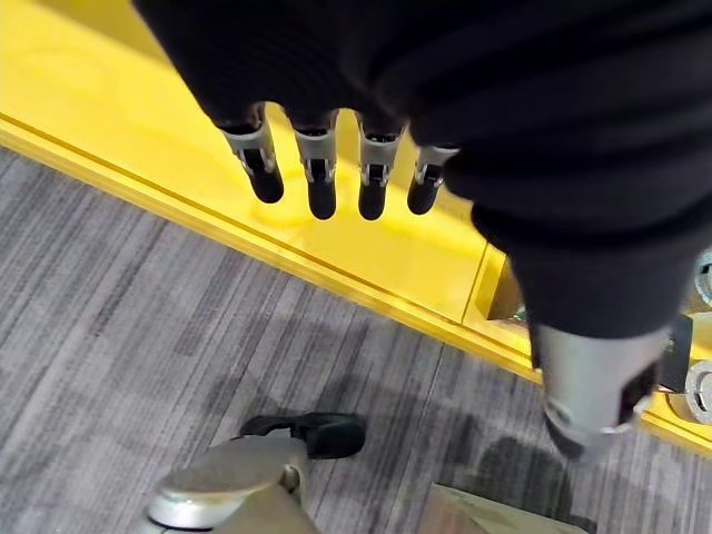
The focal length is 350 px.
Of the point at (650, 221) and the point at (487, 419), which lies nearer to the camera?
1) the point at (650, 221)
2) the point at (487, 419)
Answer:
1) the point at (650, 221)
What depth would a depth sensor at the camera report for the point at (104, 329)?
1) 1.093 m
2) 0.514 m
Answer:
2) 0.514 m
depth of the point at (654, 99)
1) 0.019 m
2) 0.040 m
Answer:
2) 0.040 m
